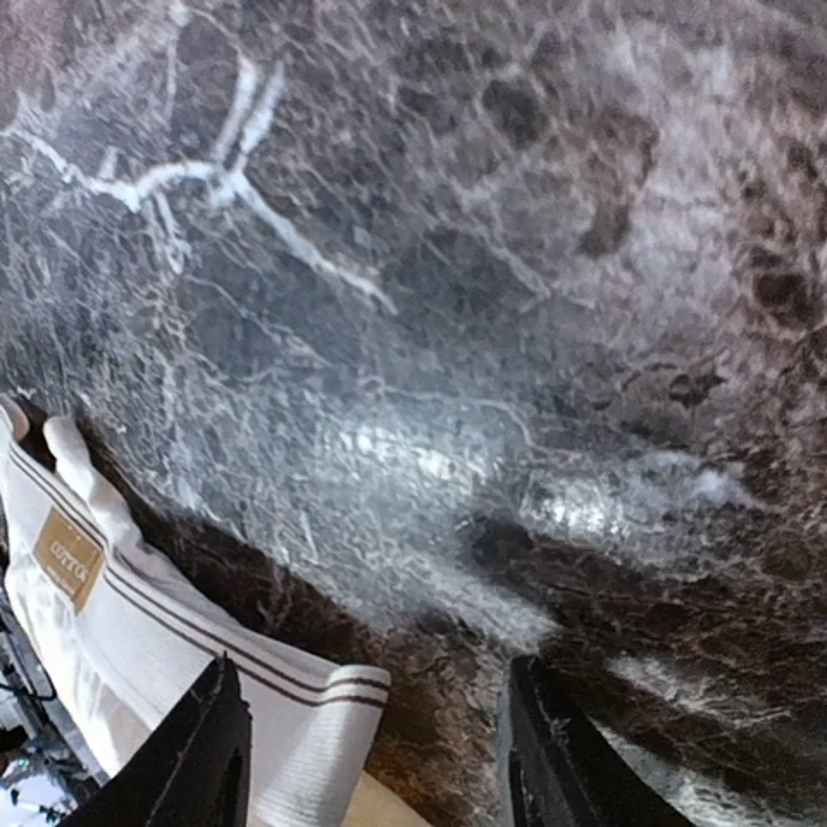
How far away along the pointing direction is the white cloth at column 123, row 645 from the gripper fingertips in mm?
47 millimetres
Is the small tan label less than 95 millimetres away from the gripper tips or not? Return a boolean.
false
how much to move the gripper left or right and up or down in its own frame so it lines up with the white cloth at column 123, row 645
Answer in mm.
left 73 millimetres, then down 40 millimetres
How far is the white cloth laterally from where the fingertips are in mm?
left 73 millimetres
